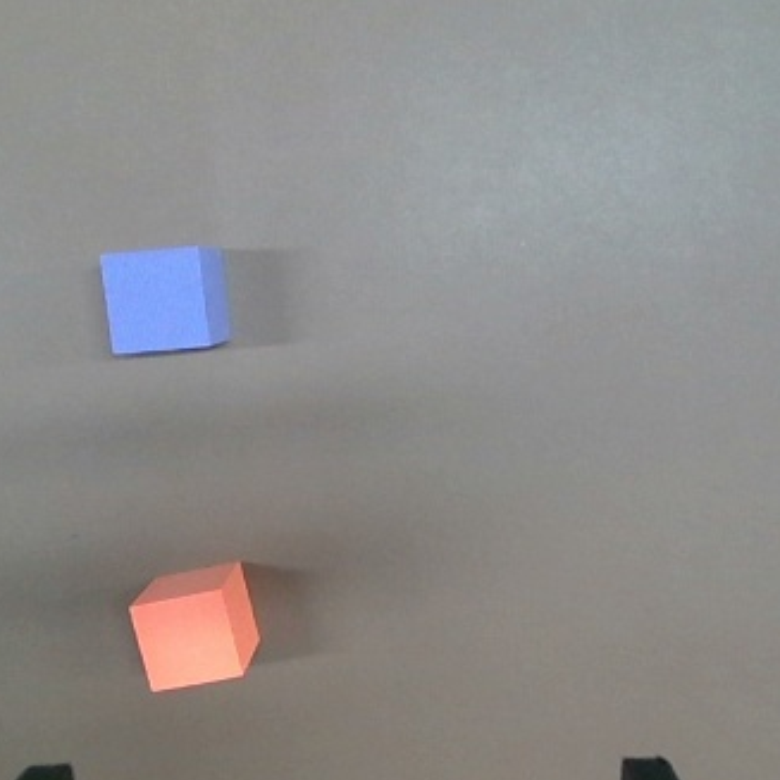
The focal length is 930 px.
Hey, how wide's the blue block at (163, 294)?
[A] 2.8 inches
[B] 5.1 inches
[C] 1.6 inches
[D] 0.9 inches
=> A
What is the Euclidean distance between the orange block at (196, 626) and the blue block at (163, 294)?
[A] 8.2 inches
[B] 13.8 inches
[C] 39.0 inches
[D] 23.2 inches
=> A
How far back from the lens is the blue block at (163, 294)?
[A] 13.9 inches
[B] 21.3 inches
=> B
